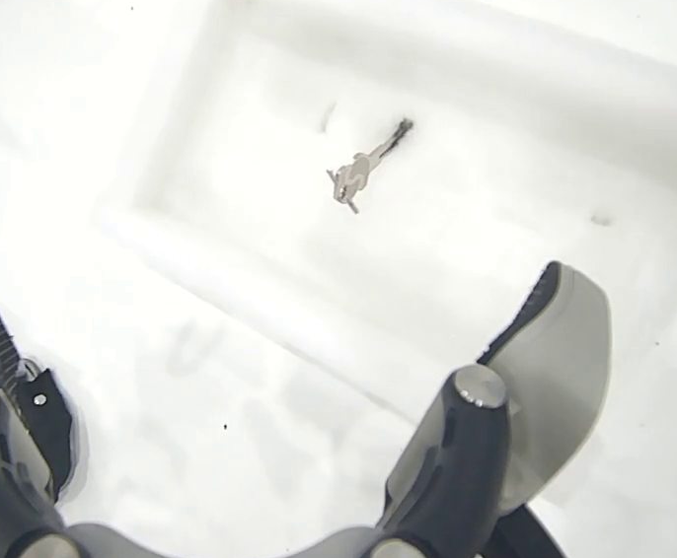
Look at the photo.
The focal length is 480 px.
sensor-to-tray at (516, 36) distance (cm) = 20.8
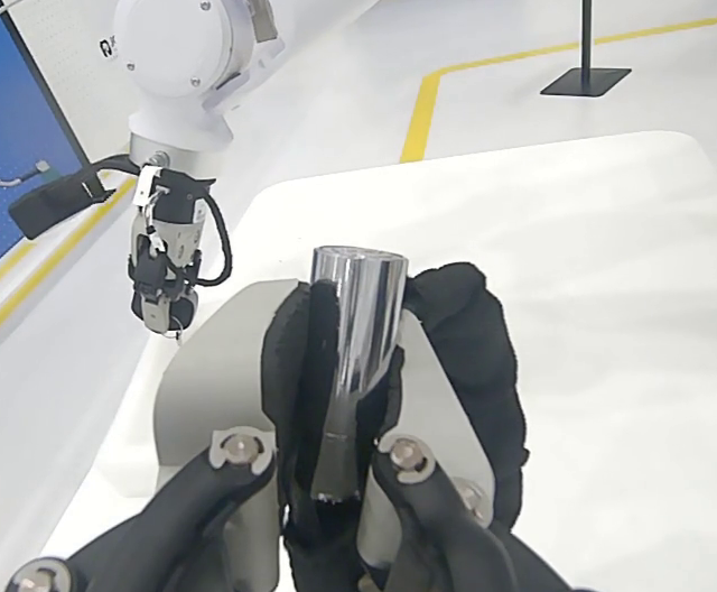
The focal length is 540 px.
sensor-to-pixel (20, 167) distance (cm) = 236.4
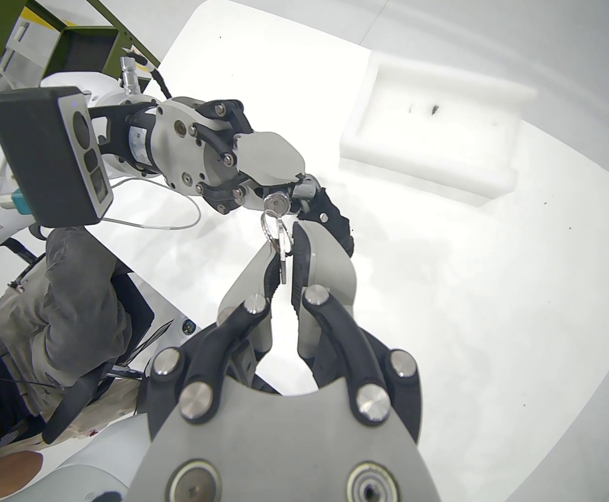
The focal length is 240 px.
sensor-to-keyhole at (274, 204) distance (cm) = 15.7
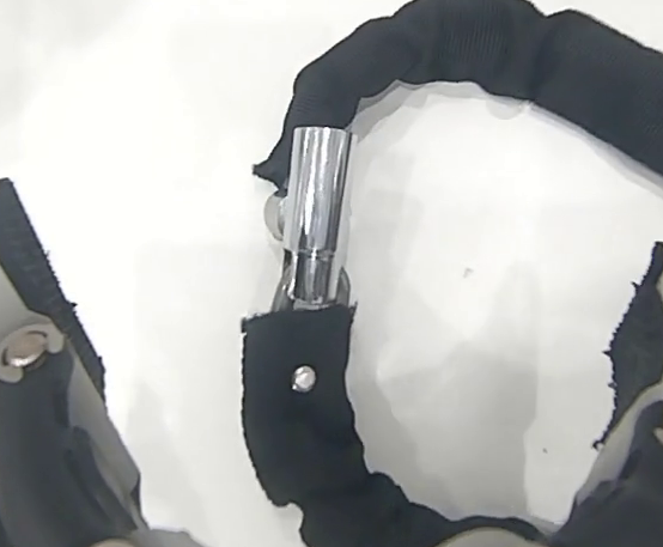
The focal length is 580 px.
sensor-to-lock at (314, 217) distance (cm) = 16.1
